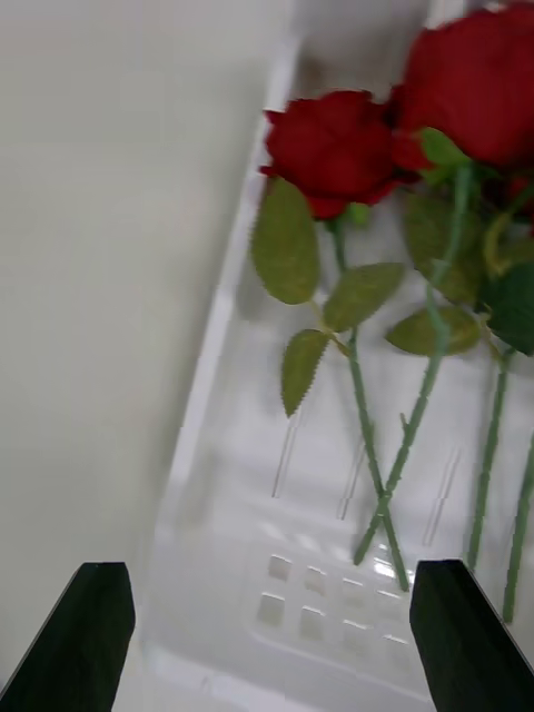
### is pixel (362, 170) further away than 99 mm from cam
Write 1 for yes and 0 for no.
1

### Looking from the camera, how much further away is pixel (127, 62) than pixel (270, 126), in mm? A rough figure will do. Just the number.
59

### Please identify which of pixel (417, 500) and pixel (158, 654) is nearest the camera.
pixel (158, 654)

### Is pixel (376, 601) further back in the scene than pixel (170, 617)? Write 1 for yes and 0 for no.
1

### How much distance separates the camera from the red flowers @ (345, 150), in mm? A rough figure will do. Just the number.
218

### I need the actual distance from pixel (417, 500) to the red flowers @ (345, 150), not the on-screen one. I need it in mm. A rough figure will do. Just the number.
220

